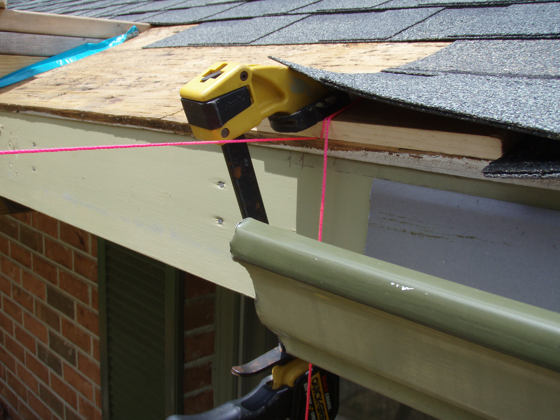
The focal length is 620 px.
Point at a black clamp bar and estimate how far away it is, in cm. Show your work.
Position in the image: (244, 180)
Edge pixels: (233, 143), (258, 220)
Apparent span = sqrt((258 - 233)^2 + (220 - 143)^2) = 81 px
Physical span: about 9.2 cm
Distance = focal length * physical span / apparent span = 620 * 9.2 / 81 = 70.4 cm
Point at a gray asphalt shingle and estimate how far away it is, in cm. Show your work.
Position in the image: (347, 26)
Edge pixels: (253, 43), (439, 9)
Apparent span = sqrt((439 - 253)^2 + (43 - 9)^2) = 189 px
Physical span: about 31.6 cm
Distance = focal length * physical span / apparent span = 620 * 31.6 / 189 = 103.7 cm
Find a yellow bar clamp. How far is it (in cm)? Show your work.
Position in the image: (244, 98)
Edge pixels: (185, 108), (321, 84)
Apparent span = sqrt((321 - 185)^2 + (108 - 84)^2) = 138 px
Physical span: about 14.4 cm
Distance = focal length * physical span / apparent span = 620 * 14.4 / 138 = 64.7 cm
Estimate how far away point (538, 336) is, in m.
0.518
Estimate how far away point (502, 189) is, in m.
0.648
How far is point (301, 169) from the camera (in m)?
0.765
